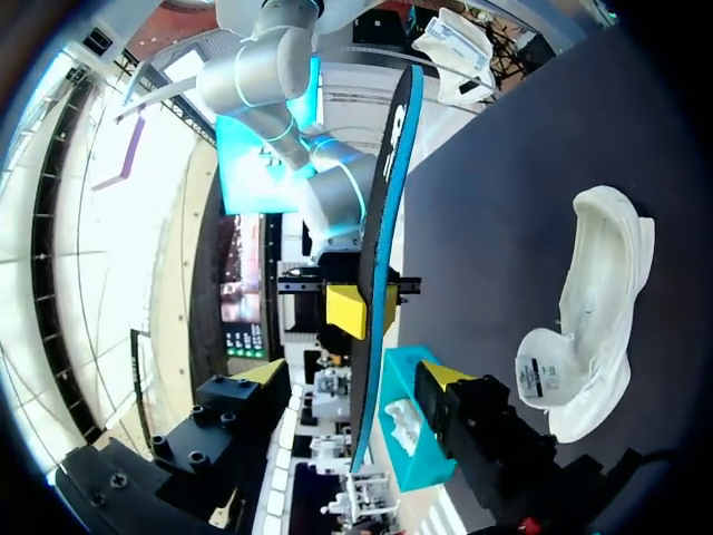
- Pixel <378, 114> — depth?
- Around 337.7 cm.
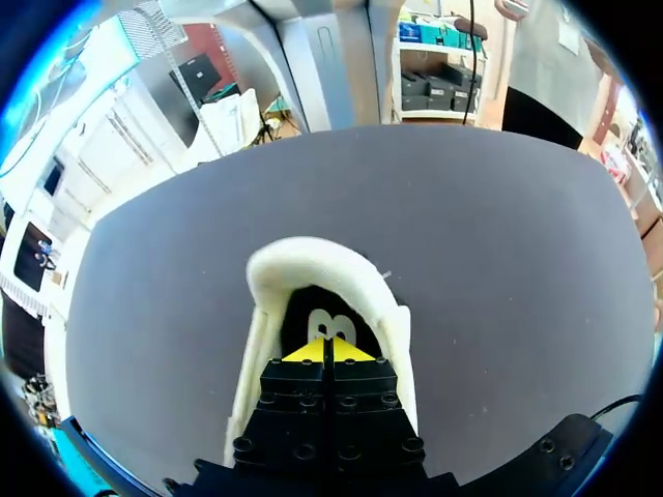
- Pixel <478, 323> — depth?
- Around 14.6 cm.
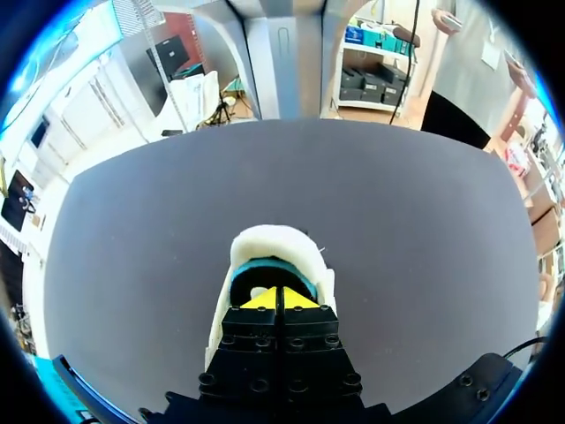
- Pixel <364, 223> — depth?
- Around 21.2 cm.
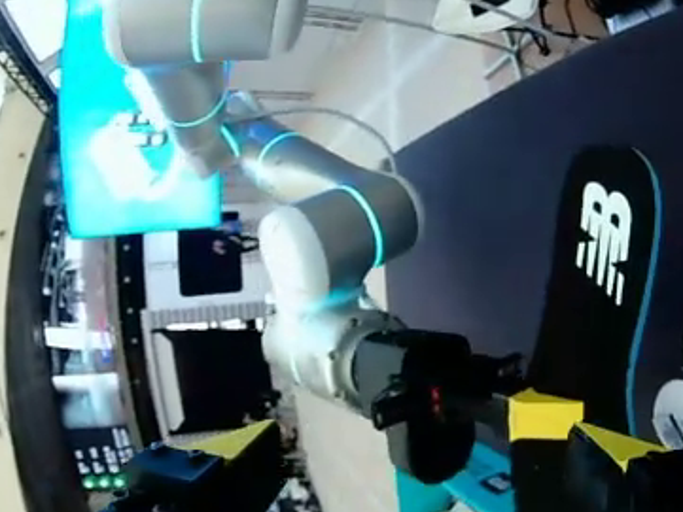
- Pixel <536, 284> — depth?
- Around 54.1 cm.
